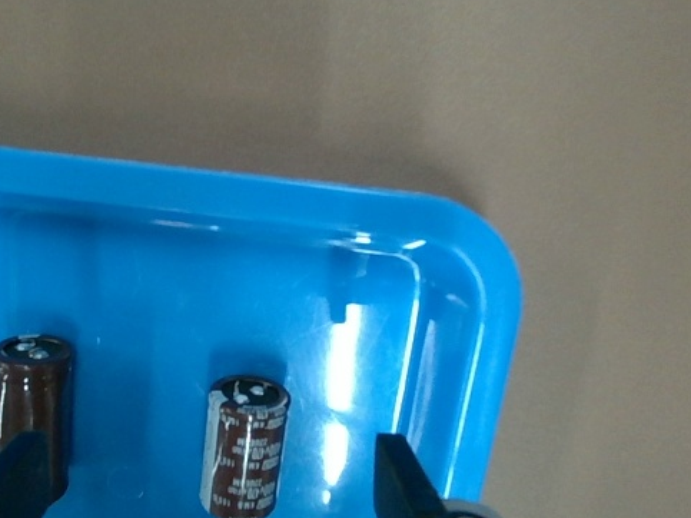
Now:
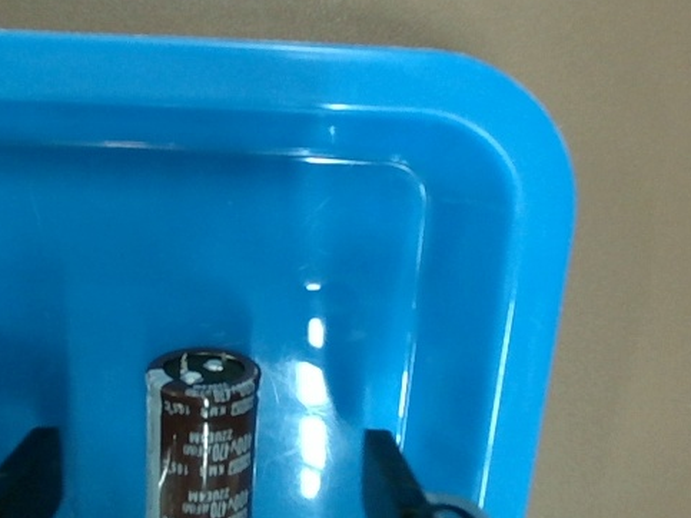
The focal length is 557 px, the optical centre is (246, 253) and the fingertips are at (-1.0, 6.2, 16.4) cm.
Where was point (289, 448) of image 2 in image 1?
[307, 455]
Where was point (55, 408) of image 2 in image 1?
[141, 410]
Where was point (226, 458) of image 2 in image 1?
[261, 458]
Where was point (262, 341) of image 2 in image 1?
[293, 373]
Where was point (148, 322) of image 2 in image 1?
[211, 354]
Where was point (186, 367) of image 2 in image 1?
[238, 390]
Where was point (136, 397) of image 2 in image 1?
[200, 408]
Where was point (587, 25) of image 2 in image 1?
[555, 163]
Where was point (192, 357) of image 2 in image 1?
[242, 382]
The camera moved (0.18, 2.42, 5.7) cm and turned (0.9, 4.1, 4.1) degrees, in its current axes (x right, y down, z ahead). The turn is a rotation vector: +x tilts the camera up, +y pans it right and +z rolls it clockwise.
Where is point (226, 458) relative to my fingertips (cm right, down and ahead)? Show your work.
Same point in image 1: (261, 458)
Lens distortion: small, but there's too little parallax to triangulate reliably
Depth ≈ 13.7 cm
Right of the camera = (x − centre x) × depth ÷ focal length = (226 − 246) × 13.7 ÷ 557 = -0.5 cm
Down from the camera = (y − centre y) × depth ÷ focal length = (458 − 253) × 13.7 ÷ 557 = 5.0 cm
From the fingertips = (right, down, depth) − fingertips = (-0.5, 5.0, 13.7) − (-1.0, 6.2, 16.4) = (0.5, -1.2, -2.7) cm
Between the fingers? maybe
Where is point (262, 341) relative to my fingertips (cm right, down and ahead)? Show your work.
Same point in image 1: (293, 373)
Lens distortion: small
With the camera's turn undone = (293, 373) rotated by (-0.9, -4.1, -4.1) degrees = (262, 379)
Disparity in y = 379 − 341 = 38 px
Pixels from centre = 379 − 253 = 126 px
Depth = (focal length × move down − pixels from centre × move ahead) ÷ disparity = (557 × 2.42 − 126 × 5.7) ÷ 38 = (1347.94 − 718.2) ÷ 38 = 629.74 ÷ 38 = 16.6 cm
Right of the camera = (x − centre x) × depth ÷ focal length = (262 − 246) × 16.6 ÷ 557 = 0.5 cm
Down from the camera = (y − centre y) × depth ÷ focal length = (341 − 253) × 16.6 ÷ 557 = 2.6 cm
From the fingertips = (right, down, depth) − fingertips = (0.5, 2.6, 16.6) − (-1.0, 6.2, 16.4) = (1.5, -3.6, 0.2) cm
Between the fingers? no
